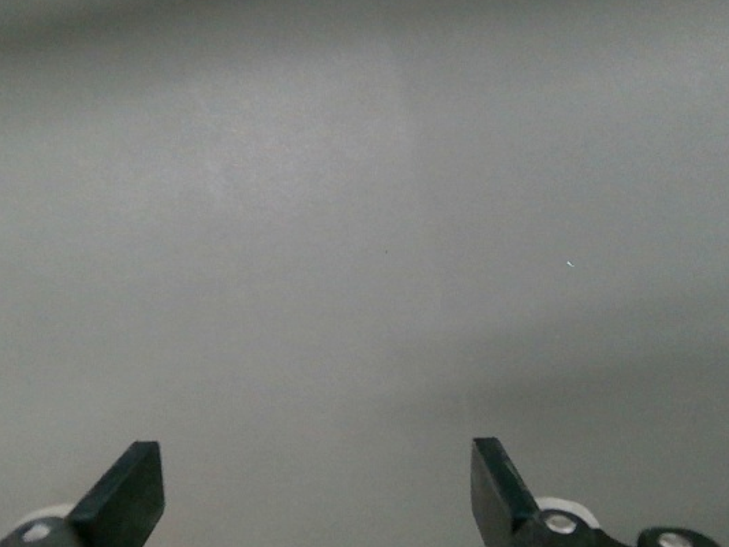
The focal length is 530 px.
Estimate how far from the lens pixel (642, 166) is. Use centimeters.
54.5 cm
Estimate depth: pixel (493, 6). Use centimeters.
53.5 cm
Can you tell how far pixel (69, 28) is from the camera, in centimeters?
55.4 cm
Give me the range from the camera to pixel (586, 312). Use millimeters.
563 mm
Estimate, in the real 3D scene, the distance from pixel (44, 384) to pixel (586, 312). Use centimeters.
60.9 cm
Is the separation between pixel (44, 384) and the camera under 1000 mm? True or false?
true
